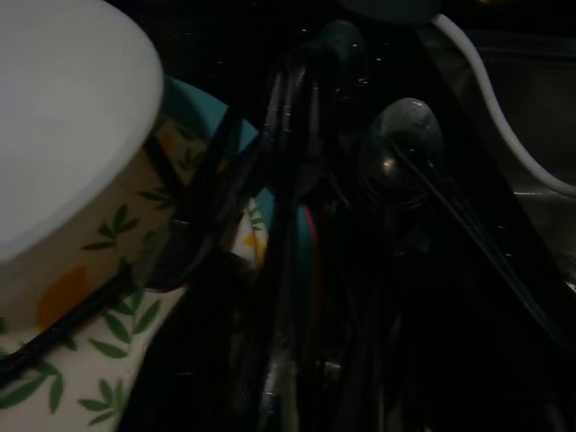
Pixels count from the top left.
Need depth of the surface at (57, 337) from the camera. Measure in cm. 10.9 cm.
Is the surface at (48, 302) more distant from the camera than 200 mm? No.
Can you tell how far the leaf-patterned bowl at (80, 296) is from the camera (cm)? 12.3 cm or so.
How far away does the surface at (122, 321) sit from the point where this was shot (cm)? 11.1 cm or so.
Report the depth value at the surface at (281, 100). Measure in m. Around 0.125 m.
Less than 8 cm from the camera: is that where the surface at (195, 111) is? No.
